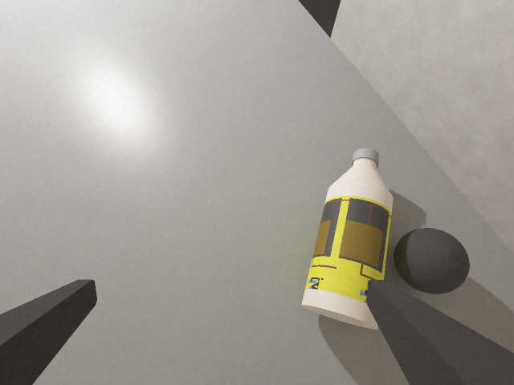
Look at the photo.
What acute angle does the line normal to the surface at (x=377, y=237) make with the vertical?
Approximately 25 deg.
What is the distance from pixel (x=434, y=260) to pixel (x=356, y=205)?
Approximately 8.5 cm.
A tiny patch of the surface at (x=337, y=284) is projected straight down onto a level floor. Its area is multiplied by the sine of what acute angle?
Approximately 67 deg.
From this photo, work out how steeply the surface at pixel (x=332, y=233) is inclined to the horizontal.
Approximately 46 deg.
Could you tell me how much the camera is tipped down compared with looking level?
Approximately 65 deg.
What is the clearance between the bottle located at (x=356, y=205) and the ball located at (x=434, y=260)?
Approximately 1.3 cm.
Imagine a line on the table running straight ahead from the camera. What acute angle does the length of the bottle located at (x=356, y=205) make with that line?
Approximately 16 deg.
